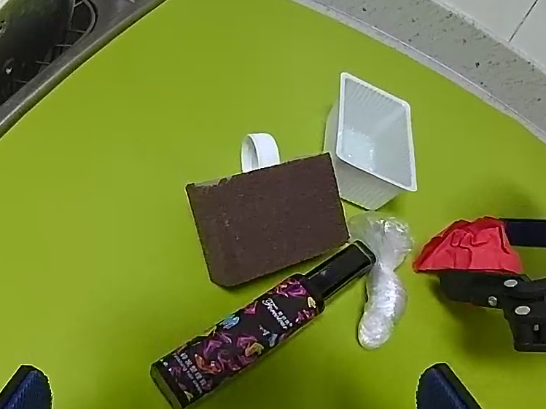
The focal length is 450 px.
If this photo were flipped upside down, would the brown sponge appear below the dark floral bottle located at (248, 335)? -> yes
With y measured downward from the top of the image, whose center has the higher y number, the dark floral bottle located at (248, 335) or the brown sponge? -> the dark floral bottle
